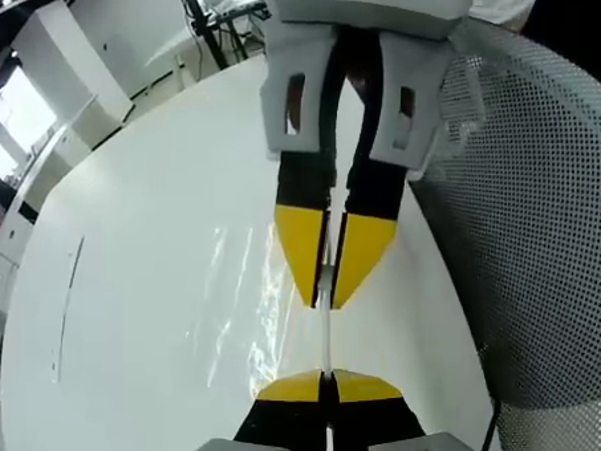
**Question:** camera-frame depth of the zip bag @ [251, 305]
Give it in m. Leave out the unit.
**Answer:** 0.254

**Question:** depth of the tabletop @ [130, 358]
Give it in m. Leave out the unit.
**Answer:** 0.264

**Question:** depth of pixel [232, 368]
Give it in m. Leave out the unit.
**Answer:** 0.224

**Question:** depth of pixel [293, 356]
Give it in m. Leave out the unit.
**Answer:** 0.214

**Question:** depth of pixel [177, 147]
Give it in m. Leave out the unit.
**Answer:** 0.492

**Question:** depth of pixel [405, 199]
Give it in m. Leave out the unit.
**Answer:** 0.261

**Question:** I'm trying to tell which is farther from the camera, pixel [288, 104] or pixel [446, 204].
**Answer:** pixel [446, 204]

